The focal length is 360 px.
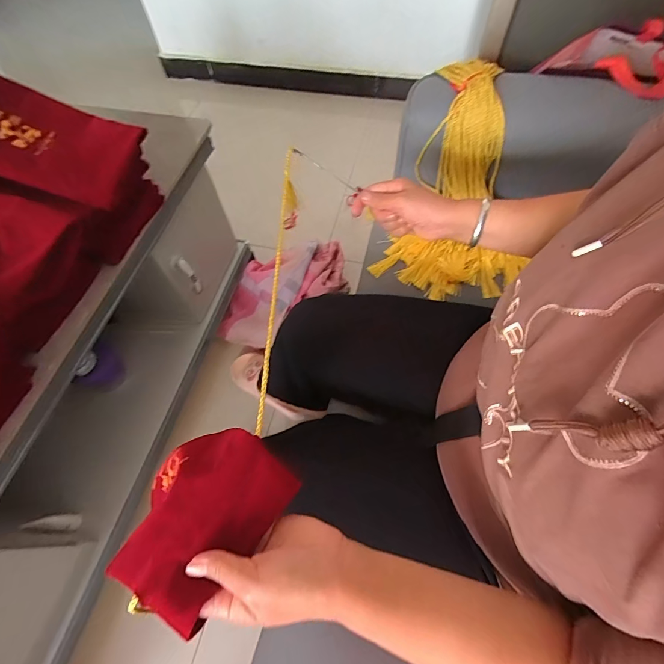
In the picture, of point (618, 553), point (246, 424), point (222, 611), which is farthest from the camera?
point (246, 424)

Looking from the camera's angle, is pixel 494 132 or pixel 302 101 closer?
pixel 494 132

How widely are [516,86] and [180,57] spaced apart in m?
1.562

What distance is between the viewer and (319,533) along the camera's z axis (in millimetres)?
286

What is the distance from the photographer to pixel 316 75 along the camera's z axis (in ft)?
4.992

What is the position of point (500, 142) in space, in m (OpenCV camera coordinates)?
(0.294, -0.332, 0.627)

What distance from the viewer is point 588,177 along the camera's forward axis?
0.645 meters

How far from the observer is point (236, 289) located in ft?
3.196

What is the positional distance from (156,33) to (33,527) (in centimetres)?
178.4

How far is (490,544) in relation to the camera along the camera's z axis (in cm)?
34.9

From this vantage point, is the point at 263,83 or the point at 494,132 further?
the point at 263,83

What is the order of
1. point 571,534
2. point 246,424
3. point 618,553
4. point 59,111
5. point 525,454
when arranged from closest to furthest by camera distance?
point 618,553
point 571,534
point 525,454
point 59,111
point 246,424

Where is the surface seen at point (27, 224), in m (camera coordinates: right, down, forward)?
(-0.384, -0.135, 0.452)

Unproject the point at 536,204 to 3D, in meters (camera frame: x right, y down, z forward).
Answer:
(0.244, -0.152, 0.428)

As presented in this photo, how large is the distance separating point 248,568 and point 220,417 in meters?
0.727

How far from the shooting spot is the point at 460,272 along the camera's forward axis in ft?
2.089

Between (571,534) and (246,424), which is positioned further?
(246,424)

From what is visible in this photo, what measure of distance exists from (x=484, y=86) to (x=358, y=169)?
1321 millimetres

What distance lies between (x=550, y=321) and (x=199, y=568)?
0.312m

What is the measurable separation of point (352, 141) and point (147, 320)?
4.412ft

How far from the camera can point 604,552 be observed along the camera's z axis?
180mm

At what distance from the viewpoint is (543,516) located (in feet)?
0.703

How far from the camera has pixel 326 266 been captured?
1.028 metres
